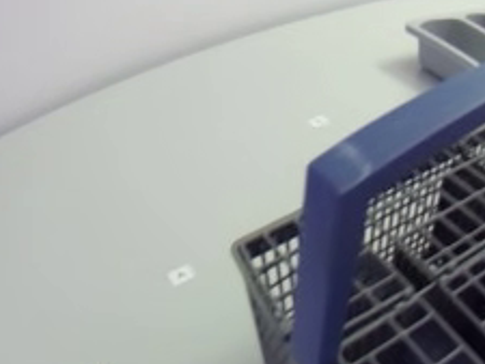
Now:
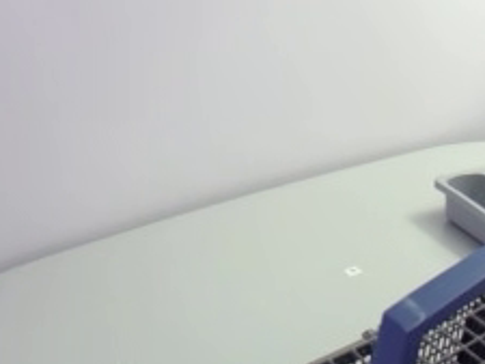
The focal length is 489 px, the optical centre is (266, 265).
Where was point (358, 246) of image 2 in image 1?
[322, 97]
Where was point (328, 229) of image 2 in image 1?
[288, 81]
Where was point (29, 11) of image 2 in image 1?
out of view
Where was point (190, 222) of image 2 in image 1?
[136, 87]
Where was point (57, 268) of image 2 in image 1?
out of view
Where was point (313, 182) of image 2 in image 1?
[270, 34]
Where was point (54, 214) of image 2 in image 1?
out of view
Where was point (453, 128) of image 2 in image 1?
out of view
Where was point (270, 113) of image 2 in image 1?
out of view
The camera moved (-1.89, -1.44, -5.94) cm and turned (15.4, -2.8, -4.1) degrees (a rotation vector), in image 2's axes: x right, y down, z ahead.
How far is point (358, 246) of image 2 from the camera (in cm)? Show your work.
Match in image 1: (322, 97)
Lens distortion: too large to triangulate
Depth ~ 62.3 cm
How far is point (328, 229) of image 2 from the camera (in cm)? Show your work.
Match in image 1: (288, 81)
Lens distortion: too large to triangulate
Depth ~ 66.3 cm
